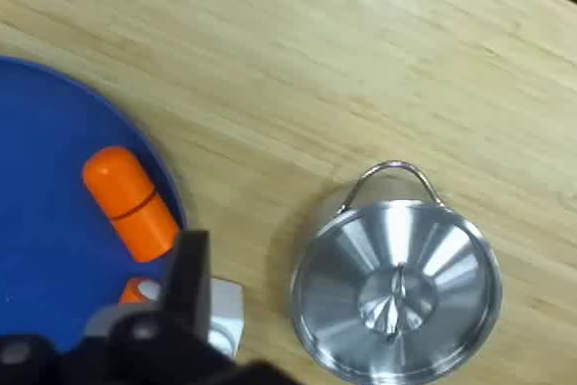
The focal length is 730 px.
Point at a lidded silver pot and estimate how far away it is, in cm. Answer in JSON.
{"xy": [397, 296], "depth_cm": 41.5}
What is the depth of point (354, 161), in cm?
45.2
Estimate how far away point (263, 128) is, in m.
0.443
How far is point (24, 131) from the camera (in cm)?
43.9
